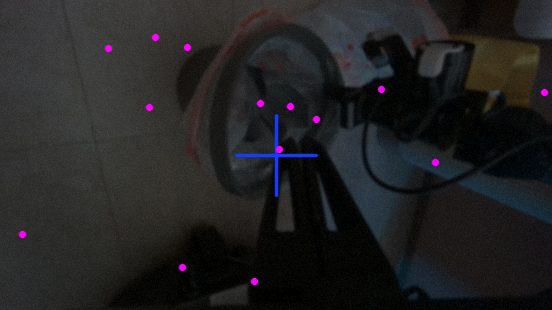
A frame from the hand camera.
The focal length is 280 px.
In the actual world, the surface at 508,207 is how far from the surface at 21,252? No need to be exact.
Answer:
137 cm
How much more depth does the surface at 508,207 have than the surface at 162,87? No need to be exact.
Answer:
34 cm
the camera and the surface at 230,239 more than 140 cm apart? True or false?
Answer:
false
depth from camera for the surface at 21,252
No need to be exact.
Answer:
59 cm
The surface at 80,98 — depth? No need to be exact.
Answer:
54 cm
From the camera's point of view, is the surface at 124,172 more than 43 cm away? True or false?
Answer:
true
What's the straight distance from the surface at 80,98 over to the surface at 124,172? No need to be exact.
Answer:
17 cm
